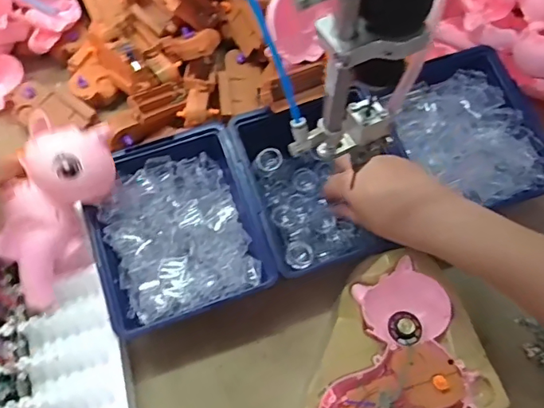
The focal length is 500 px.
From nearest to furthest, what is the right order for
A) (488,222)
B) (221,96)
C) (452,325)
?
(488,222) < (452,325) < (221,96)

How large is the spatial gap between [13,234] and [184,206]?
144mm

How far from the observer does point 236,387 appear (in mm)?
446

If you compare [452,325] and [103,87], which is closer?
[452,325]

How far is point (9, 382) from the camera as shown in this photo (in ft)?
1.351

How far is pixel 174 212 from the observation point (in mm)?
464

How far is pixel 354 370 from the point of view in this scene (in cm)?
40.2

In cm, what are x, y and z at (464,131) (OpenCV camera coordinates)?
(19.2, -7.2, 49.6)

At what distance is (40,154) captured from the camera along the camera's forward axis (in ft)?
1.287

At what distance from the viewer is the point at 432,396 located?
1.228 feet

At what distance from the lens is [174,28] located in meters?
0.541

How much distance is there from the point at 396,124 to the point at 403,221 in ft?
0.472

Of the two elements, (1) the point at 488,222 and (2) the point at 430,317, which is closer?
(1) the point at 488,222

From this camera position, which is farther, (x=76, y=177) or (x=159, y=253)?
(x=159, y=253)

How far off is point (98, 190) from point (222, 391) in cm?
20.6

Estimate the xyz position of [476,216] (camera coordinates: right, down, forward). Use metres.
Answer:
(0.154, 0.009, 0.377)

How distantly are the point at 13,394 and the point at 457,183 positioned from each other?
0.427 metres

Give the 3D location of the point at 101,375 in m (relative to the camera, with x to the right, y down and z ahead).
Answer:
(-0.150, 0.151, 0.441)

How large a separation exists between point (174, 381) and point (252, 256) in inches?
5.06

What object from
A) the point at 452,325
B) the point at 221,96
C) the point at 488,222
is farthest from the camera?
the point at 221,96

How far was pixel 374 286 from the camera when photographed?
443mm

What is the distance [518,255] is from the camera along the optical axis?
0.358 meters

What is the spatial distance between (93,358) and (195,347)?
3.57 inches
